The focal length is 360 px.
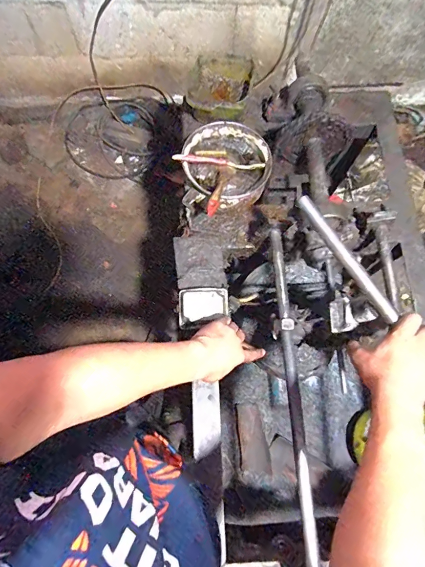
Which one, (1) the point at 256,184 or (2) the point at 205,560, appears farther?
(1) the point at 256,184

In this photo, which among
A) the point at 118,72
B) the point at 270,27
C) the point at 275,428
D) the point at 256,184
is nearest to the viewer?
the point at 256,184

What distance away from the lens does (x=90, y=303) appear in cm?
144.5

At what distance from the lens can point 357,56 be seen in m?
1.436

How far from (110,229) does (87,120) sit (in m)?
0.505

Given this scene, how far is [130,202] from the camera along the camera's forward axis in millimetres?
1571

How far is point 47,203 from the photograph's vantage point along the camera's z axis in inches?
58.30

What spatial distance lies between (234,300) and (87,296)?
0.948 metres

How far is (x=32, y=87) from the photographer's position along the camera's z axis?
1504mm

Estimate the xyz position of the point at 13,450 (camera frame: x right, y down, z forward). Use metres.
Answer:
(-0.157, 0.132, 0.282)

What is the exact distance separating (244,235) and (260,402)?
0.522 meters

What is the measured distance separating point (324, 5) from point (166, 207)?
87.5cm

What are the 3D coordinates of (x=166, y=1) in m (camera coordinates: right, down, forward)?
(-0.158, -0.965, 1.225)

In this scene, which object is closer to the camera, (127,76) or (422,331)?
(422,331)

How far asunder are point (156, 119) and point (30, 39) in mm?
523

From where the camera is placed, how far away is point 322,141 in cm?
72.0

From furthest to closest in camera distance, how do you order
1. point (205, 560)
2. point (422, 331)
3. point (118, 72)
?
point (118, 72), point (422, 331), point (205, 560)

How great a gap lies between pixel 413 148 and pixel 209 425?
161.4 cm

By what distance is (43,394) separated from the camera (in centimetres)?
30.5

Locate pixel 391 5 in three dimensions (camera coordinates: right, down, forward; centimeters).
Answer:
(62.8, -97.5, 125.5)

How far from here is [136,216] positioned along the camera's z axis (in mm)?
1537

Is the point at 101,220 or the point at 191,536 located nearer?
the point at 191,536

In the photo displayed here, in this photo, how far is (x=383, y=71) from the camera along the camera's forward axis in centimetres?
149.7
